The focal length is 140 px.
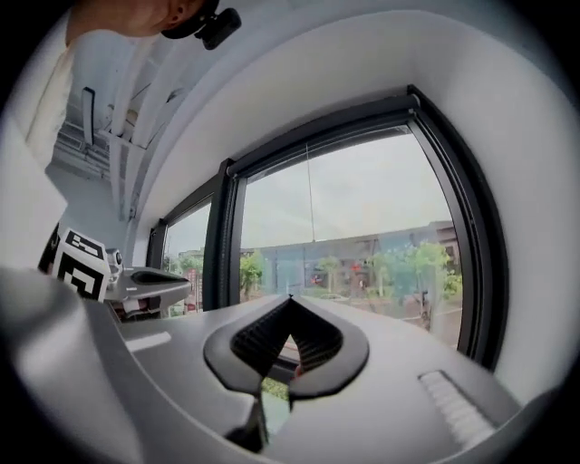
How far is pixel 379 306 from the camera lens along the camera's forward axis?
0.980 feet

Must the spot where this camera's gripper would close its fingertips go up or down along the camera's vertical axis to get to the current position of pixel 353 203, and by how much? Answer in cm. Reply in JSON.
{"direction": "up", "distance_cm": 12.6}

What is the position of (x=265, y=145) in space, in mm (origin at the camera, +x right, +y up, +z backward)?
(-127, 394, -593)

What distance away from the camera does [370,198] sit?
37.6cm

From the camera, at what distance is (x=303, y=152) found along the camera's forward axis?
520mm

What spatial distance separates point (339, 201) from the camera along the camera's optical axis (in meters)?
0.422

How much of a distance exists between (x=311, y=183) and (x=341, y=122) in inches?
10.82

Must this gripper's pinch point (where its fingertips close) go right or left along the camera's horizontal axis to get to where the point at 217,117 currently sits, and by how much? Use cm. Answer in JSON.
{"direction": "left", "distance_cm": 31.1}

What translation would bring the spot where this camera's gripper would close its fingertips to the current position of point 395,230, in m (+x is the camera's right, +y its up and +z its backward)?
(0.294, 0.043, -0.216)

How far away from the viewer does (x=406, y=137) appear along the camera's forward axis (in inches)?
13.38

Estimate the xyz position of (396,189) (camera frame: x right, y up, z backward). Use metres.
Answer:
(0.313, 0.111, -0.339)

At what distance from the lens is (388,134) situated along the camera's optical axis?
374mm

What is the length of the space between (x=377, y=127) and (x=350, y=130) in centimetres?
10.4

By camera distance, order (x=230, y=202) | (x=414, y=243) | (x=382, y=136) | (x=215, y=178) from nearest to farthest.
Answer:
(x=414, y=243)
(x=382, y=136)
(x=230, y=202)
(x=215, y=178)

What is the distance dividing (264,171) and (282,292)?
53.2 centimetres

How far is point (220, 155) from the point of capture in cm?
66.5

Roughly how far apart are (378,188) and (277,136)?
1.658 ft

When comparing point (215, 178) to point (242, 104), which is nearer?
point (242, 104)

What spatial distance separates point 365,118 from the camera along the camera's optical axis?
394mm

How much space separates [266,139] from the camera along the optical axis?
1.943 feet

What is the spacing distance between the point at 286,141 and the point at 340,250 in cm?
49.5

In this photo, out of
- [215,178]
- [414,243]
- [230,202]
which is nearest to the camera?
[414,243]

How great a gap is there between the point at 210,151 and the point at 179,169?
12.28 inches

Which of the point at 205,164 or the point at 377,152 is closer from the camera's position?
the point at 377,152

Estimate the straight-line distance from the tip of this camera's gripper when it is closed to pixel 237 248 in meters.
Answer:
0.496

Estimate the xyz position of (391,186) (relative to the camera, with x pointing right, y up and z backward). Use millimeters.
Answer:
(301, 124, -350)
